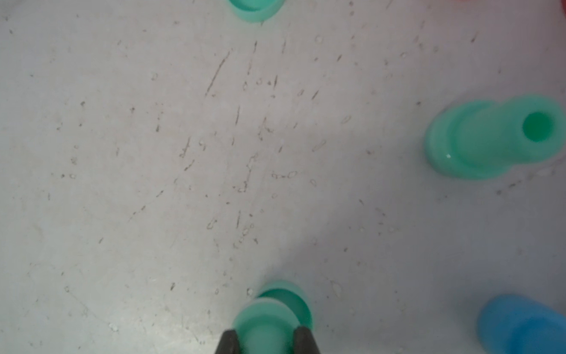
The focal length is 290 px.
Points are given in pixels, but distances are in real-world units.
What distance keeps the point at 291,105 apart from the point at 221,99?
30mm

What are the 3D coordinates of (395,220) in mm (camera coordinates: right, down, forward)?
(45, 16, 120)

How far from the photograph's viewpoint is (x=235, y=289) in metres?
0.123

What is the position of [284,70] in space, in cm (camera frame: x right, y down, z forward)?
(0.0, -4.2, 12.3)

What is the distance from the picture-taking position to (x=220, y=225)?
0.123 metres

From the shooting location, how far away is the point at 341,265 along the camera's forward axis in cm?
12.0

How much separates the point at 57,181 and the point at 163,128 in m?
0.057

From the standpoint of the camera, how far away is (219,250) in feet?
0.404

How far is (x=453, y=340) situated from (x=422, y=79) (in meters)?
0.098

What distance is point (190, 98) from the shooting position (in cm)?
12.5

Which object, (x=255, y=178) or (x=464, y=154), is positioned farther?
(x=255, y=178)

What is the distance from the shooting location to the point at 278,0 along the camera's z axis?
11.8 centimetres

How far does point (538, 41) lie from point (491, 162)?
0.202ft

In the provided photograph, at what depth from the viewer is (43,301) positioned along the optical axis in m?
0.127

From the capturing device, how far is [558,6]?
0.387 ft

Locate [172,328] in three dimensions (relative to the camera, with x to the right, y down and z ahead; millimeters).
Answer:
(-49, 63, 124)

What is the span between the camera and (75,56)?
0.128 m

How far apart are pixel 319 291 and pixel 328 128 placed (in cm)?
6.4

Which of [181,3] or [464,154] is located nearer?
[464,154]

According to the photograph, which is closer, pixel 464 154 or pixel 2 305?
pixel 464 154

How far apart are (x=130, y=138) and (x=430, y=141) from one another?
0.126 m
